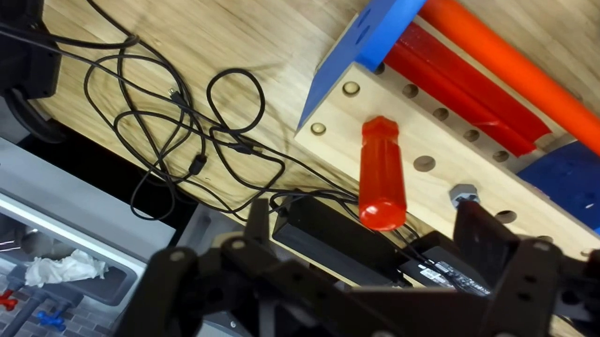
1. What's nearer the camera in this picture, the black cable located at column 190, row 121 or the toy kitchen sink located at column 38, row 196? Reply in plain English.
The nearer one is the black cable.
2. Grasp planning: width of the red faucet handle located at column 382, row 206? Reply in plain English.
About 0.9 in across.
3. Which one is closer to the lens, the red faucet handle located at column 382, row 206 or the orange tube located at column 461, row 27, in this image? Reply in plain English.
The red faucet handle is closest.
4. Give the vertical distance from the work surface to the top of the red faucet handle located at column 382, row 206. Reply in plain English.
It reaches 7.9 in.
